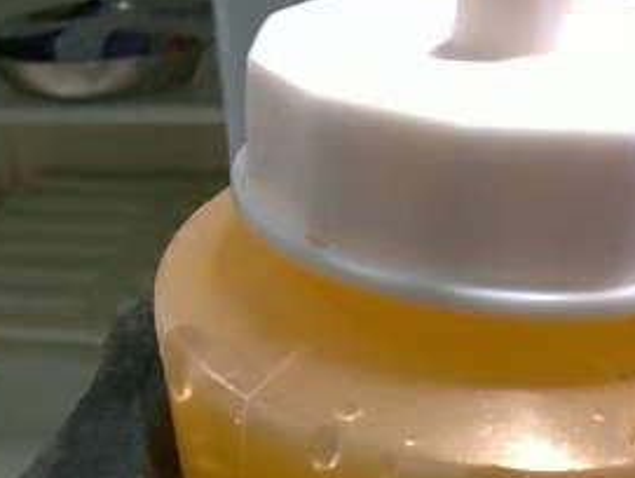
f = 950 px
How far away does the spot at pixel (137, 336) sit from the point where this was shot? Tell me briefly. Depth: 7.6cm.
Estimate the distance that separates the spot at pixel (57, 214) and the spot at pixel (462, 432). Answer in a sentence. They're about 78.5cm apart.
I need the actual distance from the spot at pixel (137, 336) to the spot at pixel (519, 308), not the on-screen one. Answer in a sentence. I'd say 3.4cm.
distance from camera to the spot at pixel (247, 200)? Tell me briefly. Approximately 6.5cm.
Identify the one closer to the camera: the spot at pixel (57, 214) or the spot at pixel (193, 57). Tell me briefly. The spot at pixel (193, 57).
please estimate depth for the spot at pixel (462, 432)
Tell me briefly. About 5.4cm.
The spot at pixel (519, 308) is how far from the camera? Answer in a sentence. It's 5.5cm away.
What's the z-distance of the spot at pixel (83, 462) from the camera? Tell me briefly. Close to 6.4cm.
